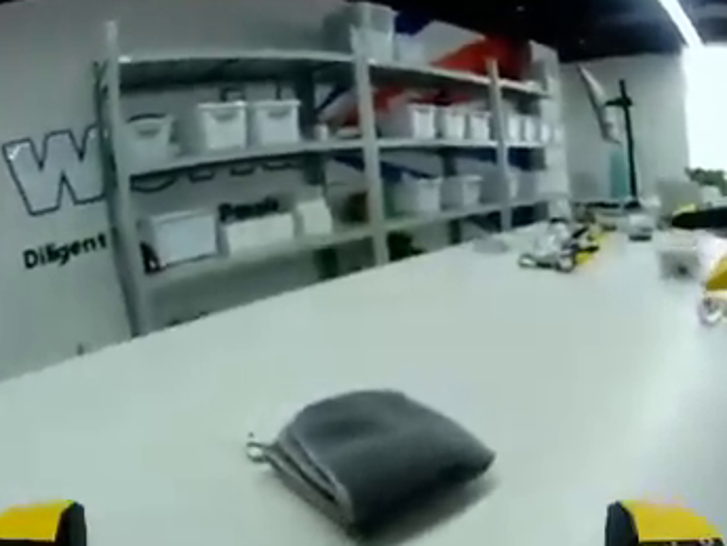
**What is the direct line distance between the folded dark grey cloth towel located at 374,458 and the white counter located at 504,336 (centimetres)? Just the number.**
48

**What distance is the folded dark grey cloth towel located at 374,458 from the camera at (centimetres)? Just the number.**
37

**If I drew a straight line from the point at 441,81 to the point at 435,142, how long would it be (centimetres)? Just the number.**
68

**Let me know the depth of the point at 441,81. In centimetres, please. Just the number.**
344

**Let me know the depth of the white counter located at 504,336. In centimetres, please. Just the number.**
78

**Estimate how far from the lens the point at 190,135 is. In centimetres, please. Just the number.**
213

